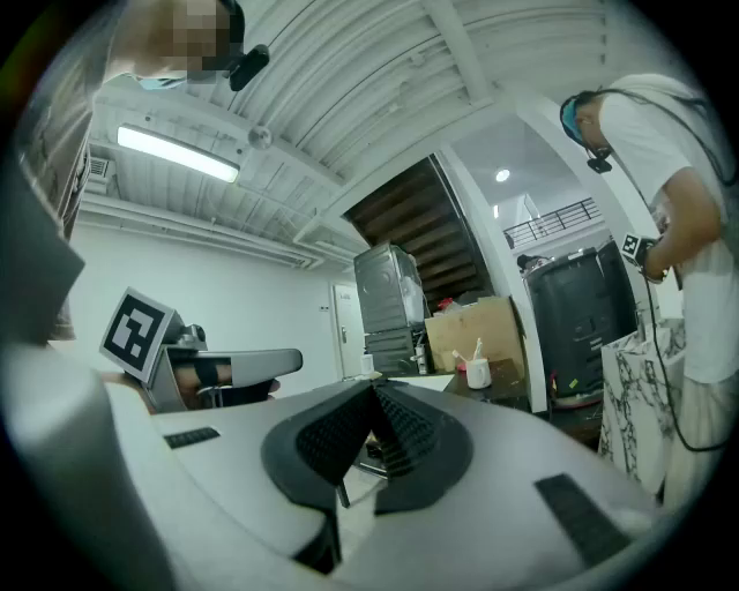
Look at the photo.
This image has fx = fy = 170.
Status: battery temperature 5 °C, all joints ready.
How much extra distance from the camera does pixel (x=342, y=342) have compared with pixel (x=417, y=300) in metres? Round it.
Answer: about 1.6m
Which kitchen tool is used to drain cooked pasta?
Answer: A colander
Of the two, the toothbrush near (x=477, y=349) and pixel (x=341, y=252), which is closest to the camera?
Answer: the toothbrush near (x=477, y=349)
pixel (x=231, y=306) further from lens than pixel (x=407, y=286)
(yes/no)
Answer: yes
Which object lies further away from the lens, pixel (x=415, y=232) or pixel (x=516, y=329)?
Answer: pixel (x=415, y=232)
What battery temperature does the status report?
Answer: The battery temperature is 5 °C.
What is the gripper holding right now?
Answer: Nothing
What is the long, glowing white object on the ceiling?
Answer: A light fixture
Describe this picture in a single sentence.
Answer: A fisheye view past a gripper's jaws shows a white-walled room with a table, stacked grey boxy objects, and a person in a white T-shirt standing on the right.
